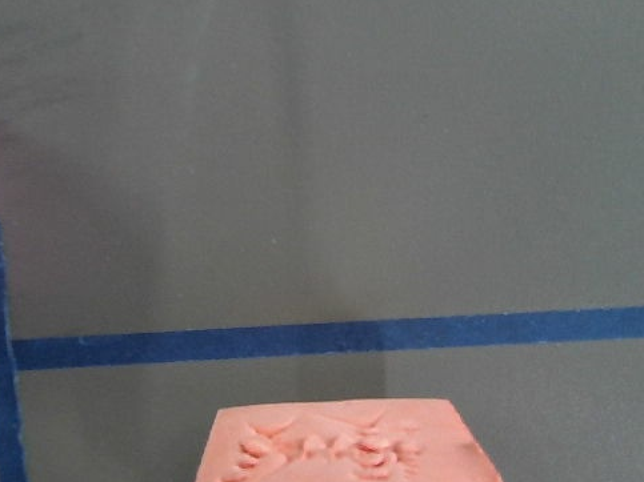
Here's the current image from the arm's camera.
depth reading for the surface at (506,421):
19.6 centimetres.
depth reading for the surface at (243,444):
13.3 centimetres.
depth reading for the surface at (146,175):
18.6 centimetres.
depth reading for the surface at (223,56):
18.5 centimetres.
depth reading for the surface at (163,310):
18.9 centimetres.
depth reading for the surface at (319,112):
18.7 centimetres.
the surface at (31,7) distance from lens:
18.1 centimetres.
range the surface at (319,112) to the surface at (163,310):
7.7 centimetres.
